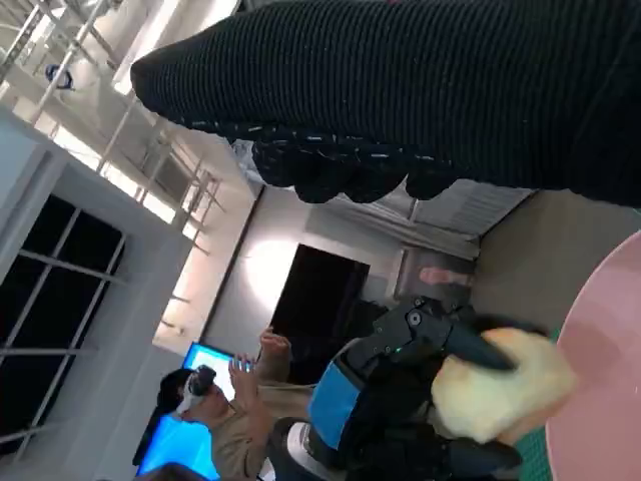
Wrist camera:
[request] Is it pixel (459, 376) or the person located at (215, 421) that's farther from the camera? Tell me briefly.
[reply] The person located at (215, 421) is farther.
[request] Give the depth of pixel (442, 26) relative to the camera. Tell me briefly.
[reply] Looks like 7.9 centimeters.
[request] If I'm looking through this camera, how far away is pixel (340, 18)? Tell me briefly.
[reply] It's roughly 8.5 centimeters from the lens.
